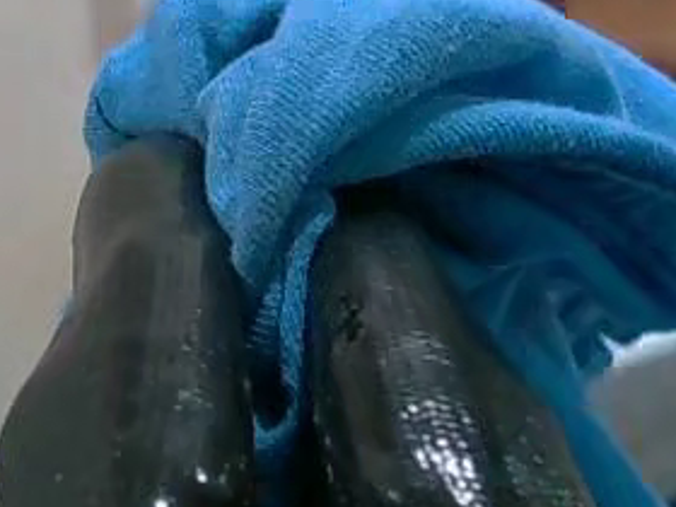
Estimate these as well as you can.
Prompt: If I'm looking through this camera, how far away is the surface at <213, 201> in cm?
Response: 7.8 cm.

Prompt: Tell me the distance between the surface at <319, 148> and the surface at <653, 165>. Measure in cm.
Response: 3.4 cm.

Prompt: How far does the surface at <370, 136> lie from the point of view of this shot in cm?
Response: 7.9 cm.

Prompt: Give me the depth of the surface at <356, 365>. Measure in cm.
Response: 6.5 cm.

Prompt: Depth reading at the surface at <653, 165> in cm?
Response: 9.1 cm.

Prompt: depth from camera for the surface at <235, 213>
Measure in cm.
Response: 7.5 cm.

